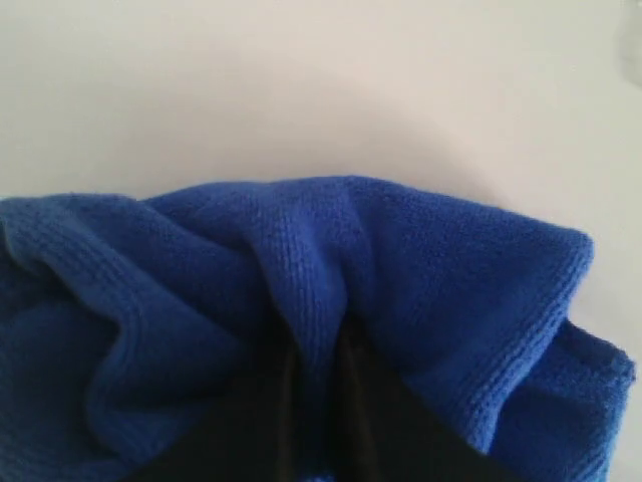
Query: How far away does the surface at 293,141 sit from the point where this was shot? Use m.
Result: 0.13m
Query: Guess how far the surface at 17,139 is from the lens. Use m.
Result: 0.13m
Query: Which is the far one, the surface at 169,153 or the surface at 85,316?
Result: the surface at 169,153
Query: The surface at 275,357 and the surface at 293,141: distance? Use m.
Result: 0.06m
